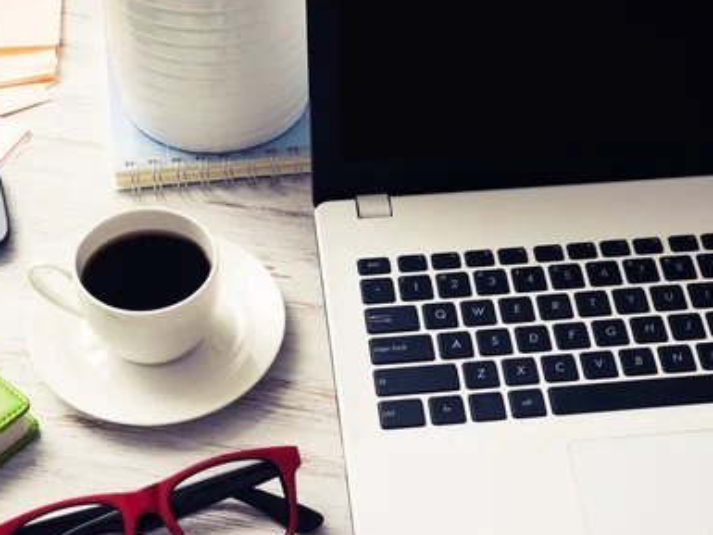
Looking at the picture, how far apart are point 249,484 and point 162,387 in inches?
3.5

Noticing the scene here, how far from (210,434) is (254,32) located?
0.89 feet

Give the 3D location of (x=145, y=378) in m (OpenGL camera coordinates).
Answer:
(-0.13, -0.07, -0.60)

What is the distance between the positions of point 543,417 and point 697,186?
8.7 inches

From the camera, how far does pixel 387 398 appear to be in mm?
552

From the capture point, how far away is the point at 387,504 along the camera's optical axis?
0.52 meters

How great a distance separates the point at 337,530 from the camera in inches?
21.8

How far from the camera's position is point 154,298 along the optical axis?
1.88ft

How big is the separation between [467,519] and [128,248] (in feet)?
0.84

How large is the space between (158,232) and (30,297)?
0.41 feet

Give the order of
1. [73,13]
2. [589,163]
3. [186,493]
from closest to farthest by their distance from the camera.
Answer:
[186,493], [589,163], [73,13]

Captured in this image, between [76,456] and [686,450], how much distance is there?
36cm

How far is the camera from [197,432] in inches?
23.2

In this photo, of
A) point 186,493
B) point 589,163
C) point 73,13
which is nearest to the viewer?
point 186,493

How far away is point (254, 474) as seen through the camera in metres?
0.55

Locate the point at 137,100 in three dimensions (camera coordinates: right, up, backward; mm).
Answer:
(-163, 124, -712)

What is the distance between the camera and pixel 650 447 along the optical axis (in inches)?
21.4

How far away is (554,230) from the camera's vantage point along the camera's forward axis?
0.63m

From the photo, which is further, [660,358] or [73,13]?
[73,13]

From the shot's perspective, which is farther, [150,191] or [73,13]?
[73,13]

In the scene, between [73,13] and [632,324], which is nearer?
[632,324]

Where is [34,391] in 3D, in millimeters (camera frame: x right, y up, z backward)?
(-205, -79, -603)

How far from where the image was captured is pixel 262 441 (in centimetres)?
59
